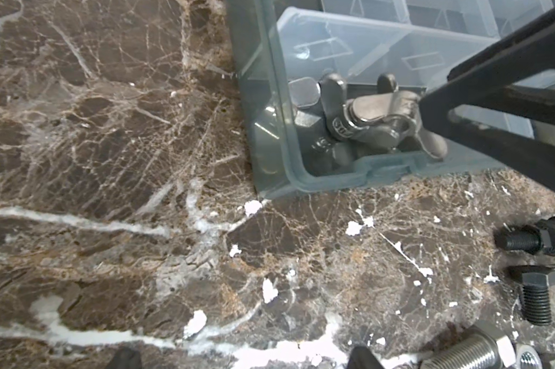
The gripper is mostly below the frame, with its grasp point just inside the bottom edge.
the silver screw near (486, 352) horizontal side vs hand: right
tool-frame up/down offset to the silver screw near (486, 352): down: 0.087 m
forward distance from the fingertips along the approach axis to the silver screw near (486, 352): 0.070 m
